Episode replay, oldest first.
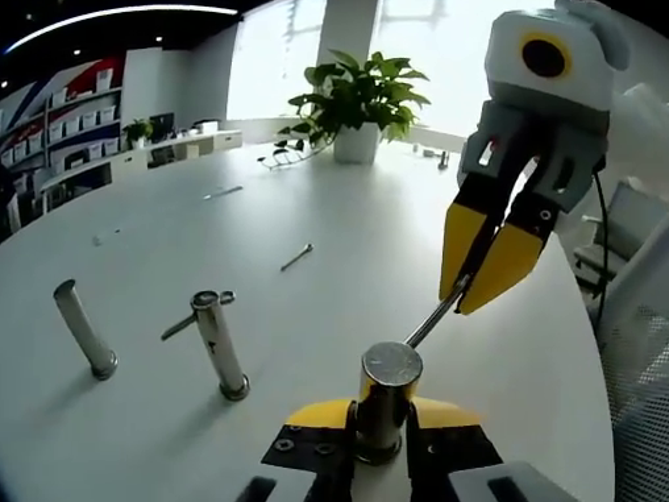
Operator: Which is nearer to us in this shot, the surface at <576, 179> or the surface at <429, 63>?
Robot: The surface at <576, 179> is closer.
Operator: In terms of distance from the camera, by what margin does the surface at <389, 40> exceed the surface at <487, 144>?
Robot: by 76.9 in
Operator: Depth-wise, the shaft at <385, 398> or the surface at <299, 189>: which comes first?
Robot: The shaft at <385, 398> is the nearer one.
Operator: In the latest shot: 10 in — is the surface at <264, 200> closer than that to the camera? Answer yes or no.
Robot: no
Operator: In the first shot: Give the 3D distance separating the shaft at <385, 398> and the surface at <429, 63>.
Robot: 105.7 in or so.
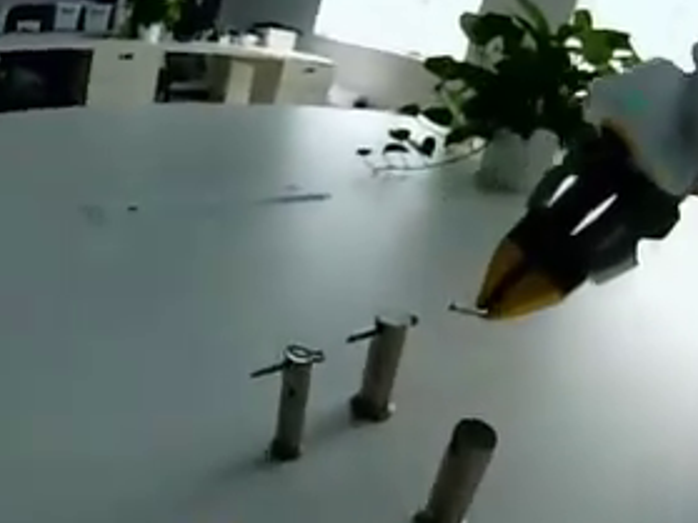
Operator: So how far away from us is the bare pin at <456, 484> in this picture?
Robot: Somewhere near 8.3 in.
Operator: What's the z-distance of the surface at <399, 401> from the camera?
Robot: I'd estimate 12.9 in.
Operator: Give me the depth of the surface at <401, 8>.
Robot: I'd estimate 138.1 in.
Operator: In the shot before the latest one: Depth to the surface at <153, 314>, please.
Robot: The depth is 7.4 in.
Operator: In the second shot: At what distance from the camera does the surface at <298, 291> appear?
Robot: 17.1 in from the camera.
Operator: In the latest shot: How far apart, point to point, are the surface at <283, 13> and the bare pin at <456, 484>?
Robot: Looks like 197.8 in.
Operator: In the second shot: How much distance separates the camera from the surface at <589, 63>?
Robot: The surface at <589, 63> sits about 32.7 in away.
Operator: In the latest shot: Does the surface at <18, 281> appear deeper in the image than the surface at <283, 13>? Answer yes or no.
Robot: no
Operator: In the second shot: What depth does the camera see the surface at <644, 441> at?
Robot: The surface at <644, 441> sits about 12.6 in away.
